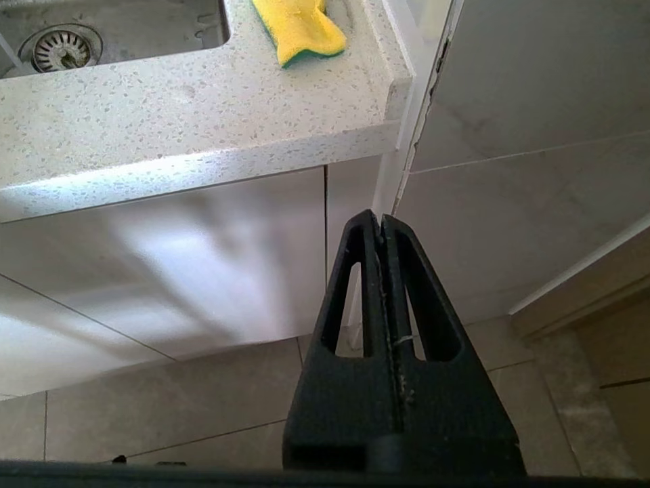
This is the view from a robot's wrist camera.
Input: What's the depth to the surface at (x=107, y=436)? Roughly is fine. Write numbers in words.
Output: one hundred twelve centimetres
Input: Which has the lower depth value, the surface at (x=102, y=431) or the surface at (x=271, y=83)?
Output: the surface at (x=271, y=83)
Input: I'd like to know which is nearer the camera: the surface at (x=575, y=407) or the surface at (x=144, y=76).
Output: the surface at (x=144, y=76)
Input: If you measured from the camera, would the surface at (x=224, y=120) or the surface at (x=212, y=440) be closer?
Output: the surface at (x=224, y=120)
Input: What's the as-the-crow-flies distance from the surface at (x=144, y=76) to the surface at (x=224, y=120)? Roughly is fine. Write numbers in words.
Output: eight centimetres
Input: Estimate the real-world distance between the surface at (x=212, y=440) and the surface at (x=102, y=431). Roughly is fine. Write numbers in words.
Output: twenty-eight centimetres
